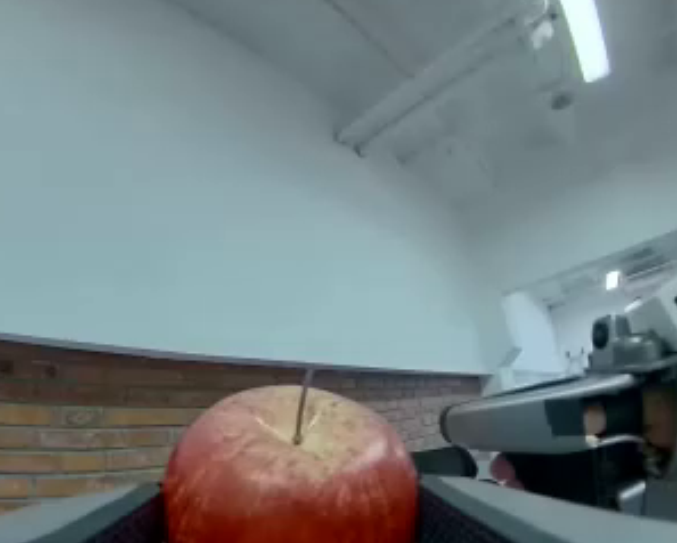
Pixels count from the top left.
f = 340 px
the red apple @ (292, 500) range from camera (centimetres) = 6.1
